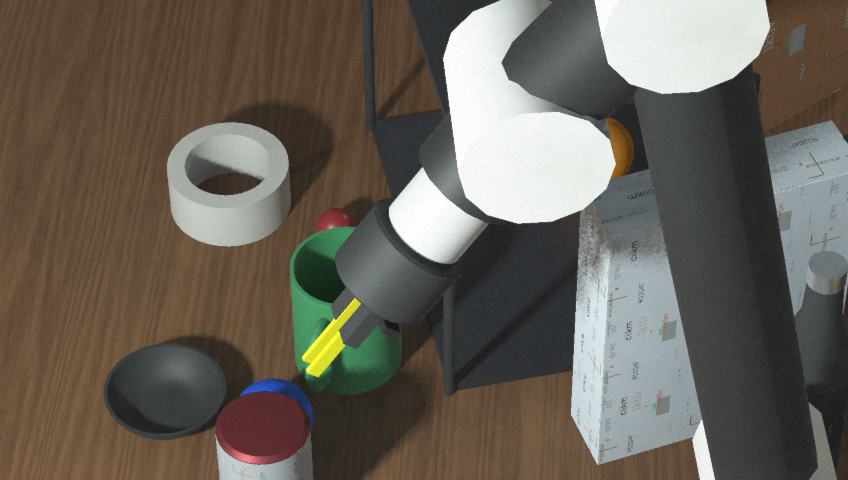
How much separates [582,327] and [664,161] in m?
0.421

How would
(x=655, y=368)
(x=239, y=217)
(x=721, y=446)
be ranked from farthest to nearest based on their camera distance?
(x=239, y=217)
(x=655, y=368)
(x=721, y=446)

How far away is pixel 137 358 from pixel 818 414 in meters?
0.576

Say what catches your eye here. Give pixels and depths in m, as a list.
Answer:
- bowl (164, 391): 2.348 m

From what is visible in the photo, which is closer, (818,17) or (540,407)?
(540,407)

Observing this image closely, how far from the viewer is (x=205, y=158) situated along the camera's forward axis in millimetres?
2508

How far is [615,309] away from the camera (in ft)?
7.090

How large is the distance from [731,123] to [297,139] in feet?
2.703

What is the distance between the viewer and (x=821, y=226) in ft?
7.150

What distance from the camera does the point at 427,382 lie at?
2358mm

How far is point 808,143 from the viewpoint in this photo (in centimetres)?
216.8

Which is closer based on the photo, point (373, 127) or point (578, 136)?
point (578, 136)

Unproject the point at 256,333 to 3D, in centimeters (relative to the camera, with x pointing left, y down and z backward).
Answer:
(14.3, 8.0, -239.7)

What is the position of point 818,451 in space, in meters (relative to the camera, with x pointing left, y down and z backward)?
(-0.297, 0.159, -2.113)

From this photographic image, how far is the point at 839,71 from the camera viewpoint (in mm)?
2580

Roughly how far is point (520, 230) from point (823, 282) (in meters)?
0.409

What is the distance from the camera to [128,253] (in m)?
2.464

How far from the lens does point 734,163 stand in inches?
71.79
